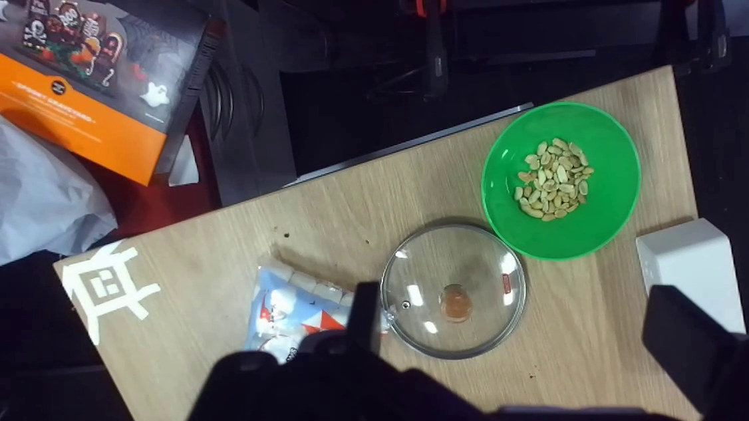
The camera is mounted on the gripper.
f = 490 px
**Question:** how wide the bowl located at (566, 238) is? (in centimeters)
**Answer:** 15.4 centimeters

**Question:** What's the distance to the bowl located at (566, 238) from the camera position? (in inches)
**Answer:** 20.4 inches

